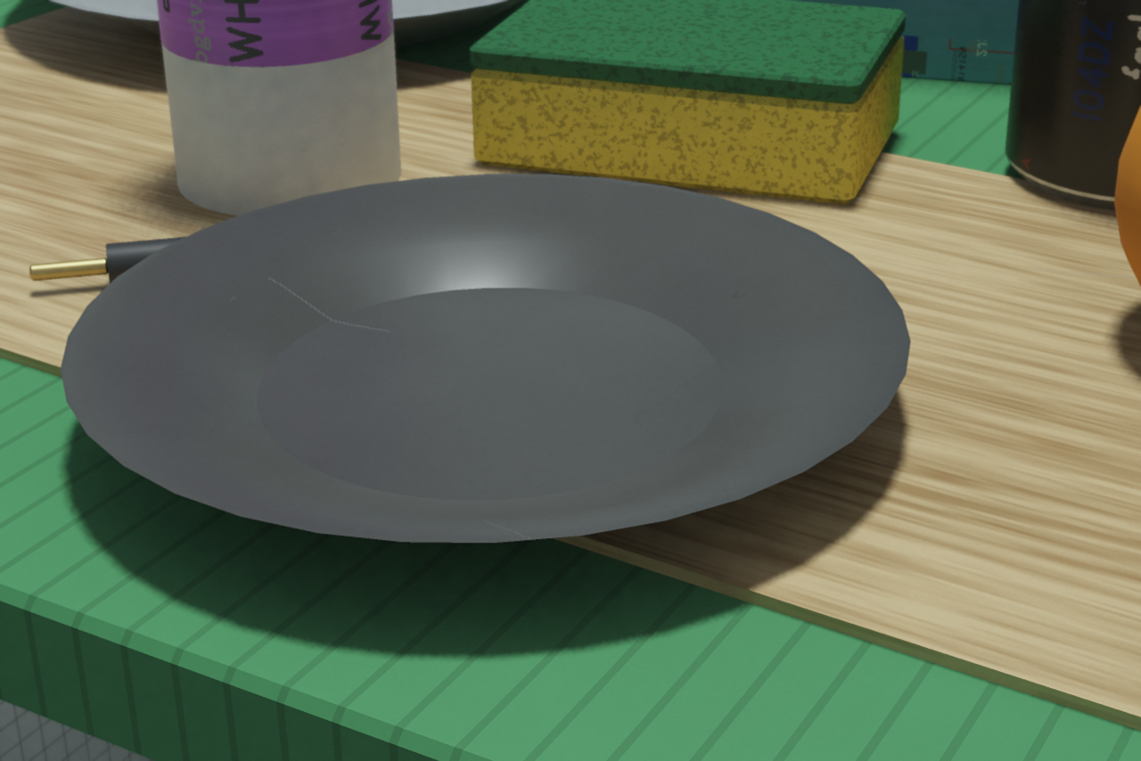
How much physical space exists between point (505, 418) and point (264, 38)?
140 mm

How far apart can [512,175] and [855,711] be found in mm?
200

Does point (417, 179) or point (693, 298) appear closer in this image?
point (693, 298)

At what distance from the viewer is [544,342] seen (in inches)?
16.47

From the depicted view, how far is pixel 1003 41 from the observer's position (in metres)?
0.584

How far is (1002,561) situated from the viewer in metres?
0.345

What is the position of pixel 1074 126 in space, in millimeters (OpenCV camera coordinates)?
(126, -64, 485)

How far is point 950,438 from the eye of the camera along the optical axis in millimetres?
386

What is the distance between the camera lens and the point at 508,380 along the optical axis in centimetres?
40.2

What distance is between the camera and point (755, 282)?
1.399ft

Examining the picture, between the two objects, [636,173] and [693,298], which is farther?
[636,173]

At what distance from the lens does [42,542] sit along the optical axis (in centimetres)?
36.0

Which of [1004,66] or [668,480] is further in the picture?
[1004,66]

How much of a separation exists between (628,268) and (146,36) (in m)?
0.265

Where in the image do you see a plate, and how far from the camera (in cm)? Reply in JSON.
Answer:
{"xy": [485, 358], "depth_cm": 41.2}

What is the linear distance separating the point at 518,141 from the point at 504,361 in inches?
4.86

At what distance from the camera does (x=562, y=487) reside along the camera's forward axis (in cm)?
36.3

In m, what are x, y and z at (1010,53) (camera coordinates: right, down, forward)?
(0.133, -0.099, 0.585)
